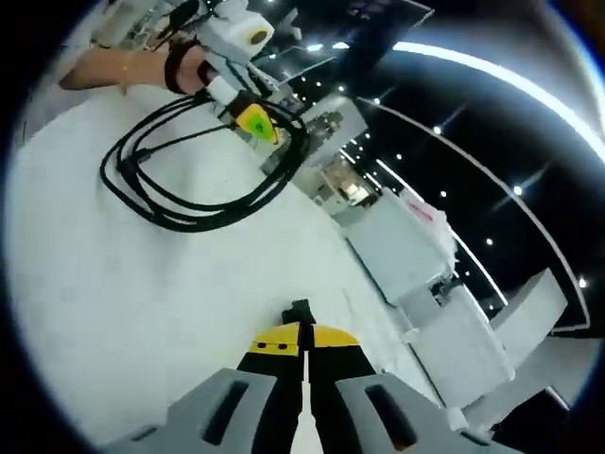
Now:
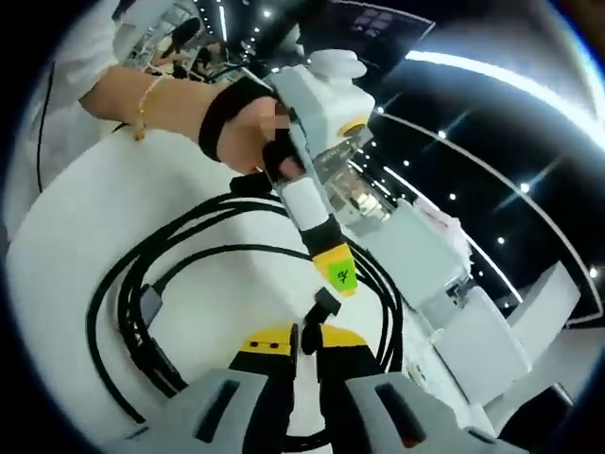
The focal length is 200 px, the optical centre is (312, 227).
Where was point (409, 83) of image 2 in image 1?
[408, 78]
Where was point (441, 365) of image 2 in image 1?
[418, 366]
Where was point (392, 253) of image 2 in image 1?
[373, 243]
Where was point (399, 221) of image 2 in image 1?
[382, 211]
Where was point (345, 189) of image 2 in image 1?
[335, 179]
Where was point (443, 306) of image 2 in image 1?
[424, 304]
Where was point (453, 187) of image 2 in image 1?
[445, 185]
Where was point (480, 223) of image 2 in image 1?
[470, 224]
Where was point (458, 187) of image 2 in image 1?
[449, 185]
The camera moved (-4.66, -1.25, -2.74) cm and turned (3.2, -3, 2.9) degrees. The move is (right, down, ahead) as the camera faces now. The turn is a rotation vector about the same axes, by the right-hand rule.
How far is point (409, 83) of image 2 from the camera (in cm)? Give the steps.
Match in image 1: (408, 78)
Lens distortion: too large to triangulate
Depth ~ 234.7 cm
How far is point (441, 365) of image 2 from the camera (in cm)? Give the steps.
Match in image 1: (418, 366)
Lens distortion: too large to triangulate
Depth ~ 39.6 cm
